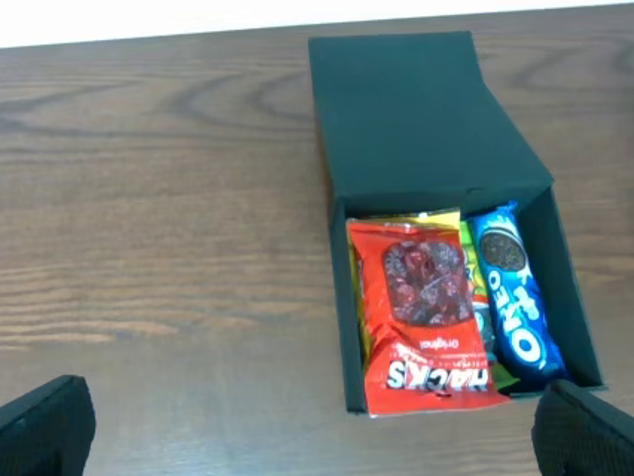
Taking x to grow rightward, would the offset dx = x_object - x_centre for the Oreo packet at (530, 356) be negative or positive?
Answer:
positive
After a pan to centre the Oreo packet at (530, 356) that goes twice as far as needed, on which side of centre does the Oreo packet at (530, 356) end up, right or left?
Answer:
left
